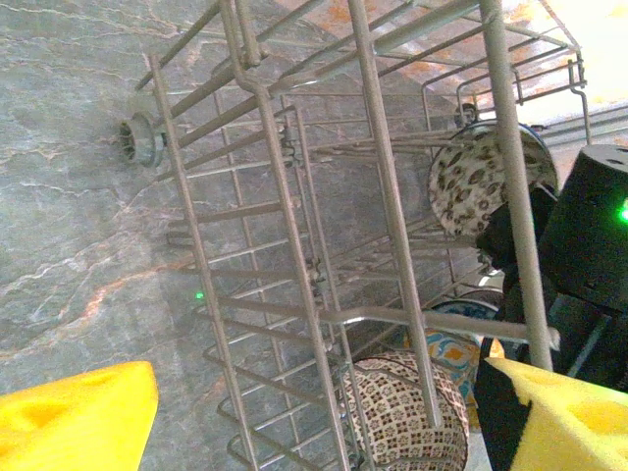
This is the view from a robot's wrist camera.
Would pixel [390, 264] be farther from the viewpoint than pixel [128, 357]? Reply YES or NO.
YES.
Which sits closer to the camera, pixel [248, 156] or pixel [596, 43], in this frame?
Pixel [248, 156].
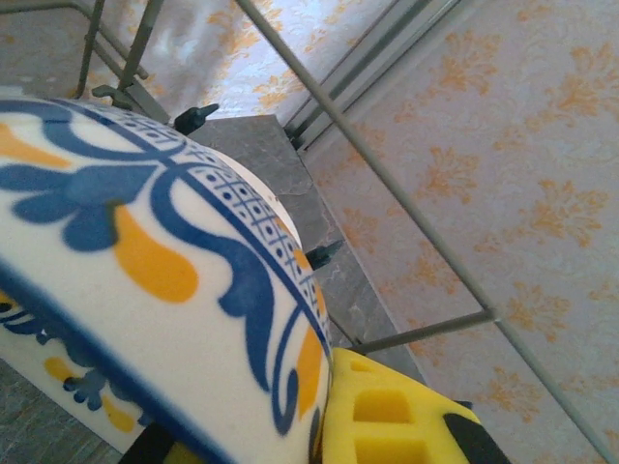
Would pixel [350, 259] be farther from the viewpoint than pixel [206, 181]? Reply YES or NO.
YES.
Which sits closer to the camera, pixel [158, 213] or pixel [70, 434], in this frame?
Pixel [158, 213].
